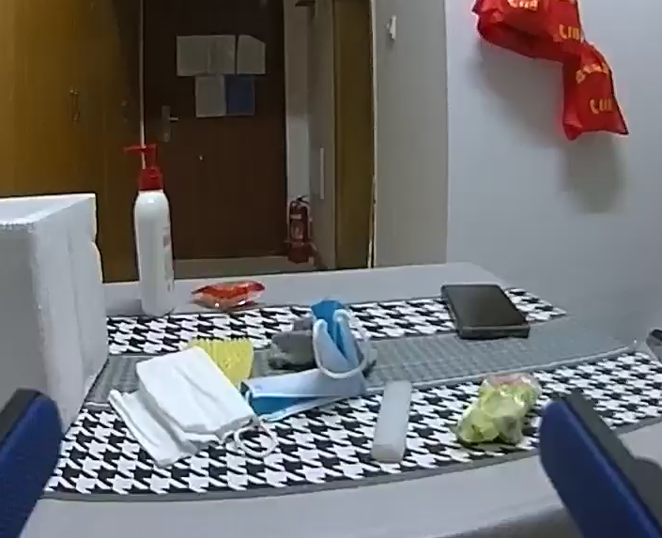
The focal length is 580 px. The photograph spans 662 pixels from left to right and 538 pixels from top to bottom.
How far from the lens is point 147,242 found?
0.634m

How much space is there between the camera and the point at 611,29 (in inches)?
63.66

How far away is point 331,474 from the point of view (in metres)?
0.353

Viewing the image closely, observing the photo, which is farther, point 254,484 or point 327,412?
point 327,412

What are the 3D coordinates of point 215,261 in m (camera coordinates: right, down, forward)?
(-0.832, -0.050, 4.104)

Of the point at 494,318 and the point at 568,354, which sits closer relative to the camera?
the point at 568,354

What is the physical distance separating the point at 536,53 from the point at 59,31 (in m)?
1.674

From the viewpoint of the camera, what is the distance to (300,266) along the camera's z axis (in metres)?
3.964

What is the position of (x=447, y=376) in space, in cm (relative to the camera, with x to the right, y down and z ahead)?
(10.3, 9.5, 49.6)

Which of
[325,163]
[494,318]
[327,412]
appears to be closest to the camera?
[327,412]

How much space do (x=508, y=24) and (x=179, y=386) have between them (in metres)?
1.422

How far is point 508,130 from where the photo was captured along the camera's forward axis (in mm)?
1628

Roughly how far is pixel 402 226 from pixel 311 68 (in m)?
2.148

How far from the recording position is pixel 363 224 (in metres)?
3.097

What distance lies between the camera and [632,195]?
176.3 cm

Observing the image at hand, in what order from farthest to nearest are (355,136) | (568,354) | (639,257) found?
1. (355,136)
2. (639,257)
3. (568,354)

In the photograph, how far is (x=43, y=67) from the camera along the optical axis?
1711mm

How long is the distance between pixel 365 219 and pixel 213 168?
151.1 centimetres

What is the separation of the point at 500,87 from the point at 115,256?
7.189 ft

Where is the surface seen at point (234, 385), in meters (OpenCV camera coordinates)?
(-0.077, 0.095, 0.455)

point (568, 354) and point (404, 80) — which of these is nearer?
point (568, 354)

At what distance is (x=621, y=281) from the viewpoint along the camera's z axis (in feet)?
5.993

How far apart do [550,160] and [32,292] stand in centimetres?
163.4
